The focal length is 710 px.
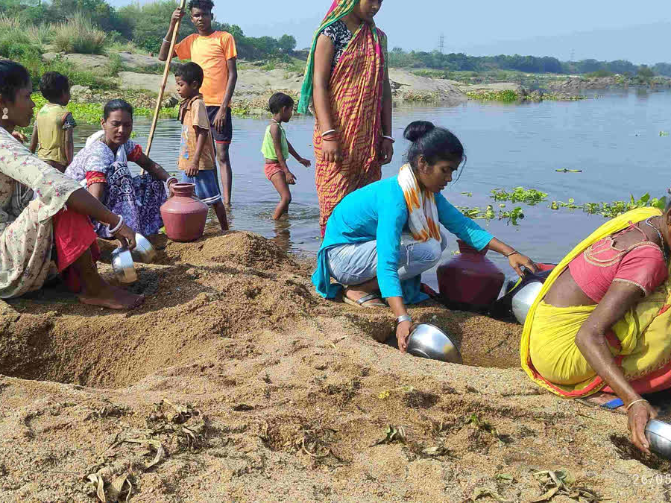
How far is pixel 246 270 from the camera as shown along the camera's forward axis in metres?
4.42

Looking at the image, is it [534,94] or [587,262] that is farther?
[534,94]

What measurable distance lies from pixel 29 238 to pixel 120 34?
110ft

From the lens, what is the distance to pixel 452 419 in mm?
2704

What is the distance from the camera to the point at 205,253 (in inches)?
189

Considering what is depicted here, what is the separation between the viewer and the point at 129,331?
136 inches

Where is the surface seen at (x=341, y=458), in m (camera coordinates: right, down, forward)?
(0.02, 0.69, 2.38)

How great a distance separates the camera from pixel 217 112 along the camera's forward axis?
6564mm

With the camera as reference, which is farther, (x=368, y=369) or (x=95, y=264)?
(x=95, y=264)

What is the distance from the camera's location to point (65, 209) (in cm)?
335

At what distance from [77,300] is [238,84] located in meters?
20.0

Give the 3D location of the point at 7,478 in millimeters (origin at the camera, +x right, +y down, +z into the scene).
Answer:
(-961, 668, 2036)

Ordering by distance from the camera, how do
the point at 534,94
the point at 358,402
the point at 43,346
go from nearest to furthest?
1. the point at 358,402
2. the point at 43,346
3. the point at 534,94

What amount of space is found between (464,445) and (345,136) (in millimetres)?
2646

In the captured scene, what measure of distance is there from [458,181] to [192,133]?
4.47 metres

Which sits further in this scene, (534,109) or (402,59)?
(402,59)

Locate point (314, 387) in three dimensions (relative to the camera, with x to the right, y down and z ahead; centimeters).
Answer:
(-9, 54, 284)

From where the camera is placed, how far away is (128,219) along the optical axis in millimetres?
4947

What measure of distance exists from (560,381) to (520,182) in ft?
20.9

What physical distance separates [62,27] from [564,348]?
82.0 ft

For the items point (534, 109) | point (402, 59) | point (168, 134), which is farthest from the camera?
point (402, 59)

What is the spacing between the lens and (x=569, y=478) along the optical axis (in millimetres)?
2347

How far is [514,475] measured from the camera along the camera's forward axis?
7.67 feet
